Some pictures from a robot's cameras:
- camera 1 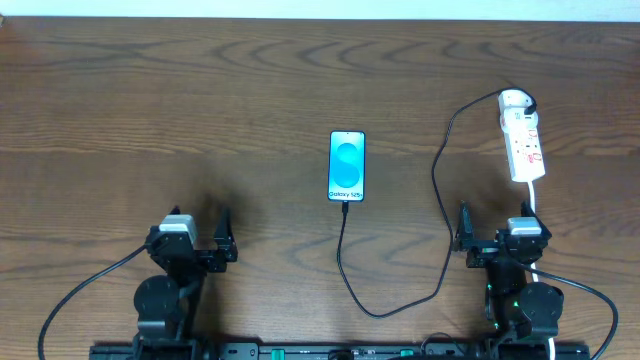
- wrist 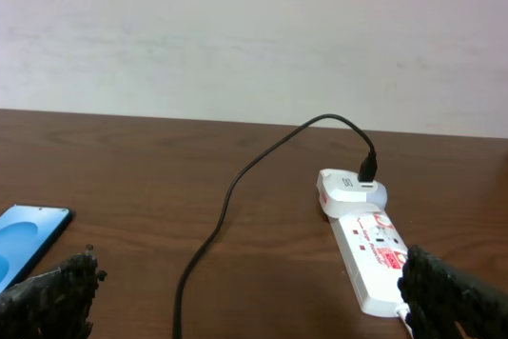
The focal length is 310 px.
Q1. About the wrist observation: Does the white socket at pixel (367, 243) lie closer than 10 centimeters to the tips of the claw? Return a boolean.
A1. False

